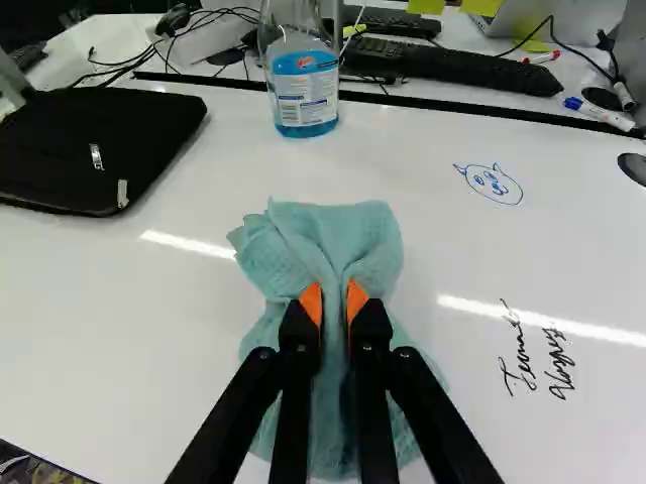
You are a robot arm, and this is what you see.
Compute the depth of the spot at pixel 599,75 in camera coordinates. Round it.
about 0.53 metres
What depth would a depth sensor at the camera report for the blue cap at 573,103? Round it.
about 0.44 metres
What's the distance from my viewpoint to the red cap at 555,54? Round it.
about 0.55 metres
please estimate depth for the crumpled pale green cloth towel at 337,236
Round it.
about 0.19 metres
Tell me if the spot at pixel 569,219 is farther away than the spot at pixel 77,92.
no
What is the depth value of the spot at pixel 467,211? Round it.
about 0.33 metres
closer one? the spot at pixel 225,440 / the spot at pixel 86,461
the spot at pixel 225,440
